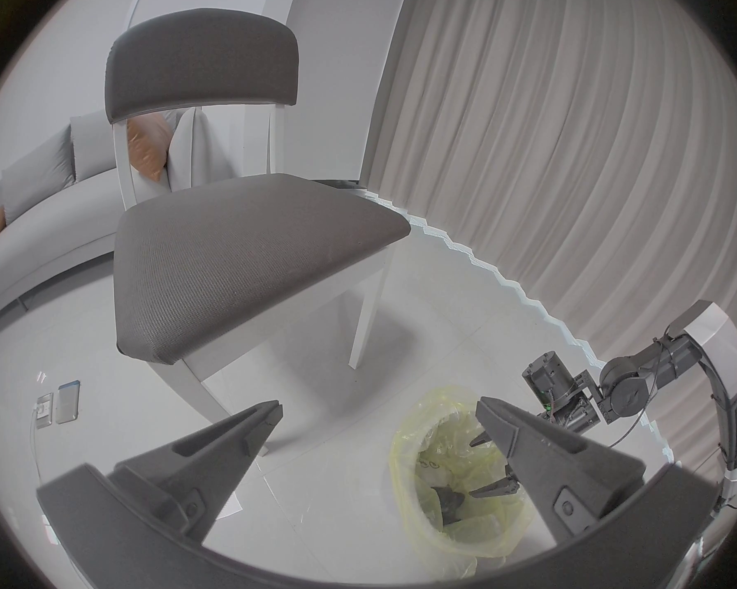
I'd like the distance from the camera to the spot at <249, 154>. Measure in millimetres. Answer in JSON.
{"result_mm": 788}
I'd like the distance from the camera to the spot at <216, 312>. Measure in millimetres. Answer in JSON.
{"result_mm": 136}
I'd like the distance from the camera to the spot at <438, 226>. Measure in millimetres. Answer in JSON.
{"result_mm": 1517}
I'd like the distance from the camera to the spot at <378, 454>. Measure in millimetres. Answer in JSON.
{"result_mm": 431}
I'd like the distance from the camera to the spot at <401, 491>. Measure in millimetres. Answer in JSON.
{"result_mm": 212}
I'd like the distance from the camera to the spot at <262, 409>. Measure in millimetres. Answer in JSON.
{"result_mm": 84}
